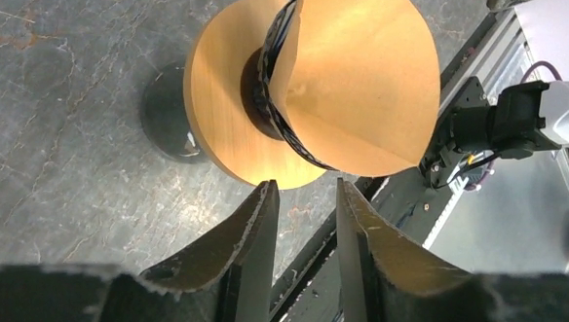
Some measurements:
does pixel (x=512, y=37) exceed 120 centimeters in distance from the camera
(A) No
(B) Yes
A
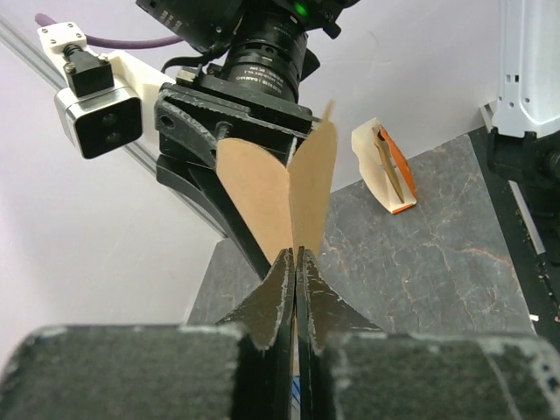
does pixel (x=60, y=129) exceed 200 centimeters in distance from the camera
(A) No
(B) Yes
A
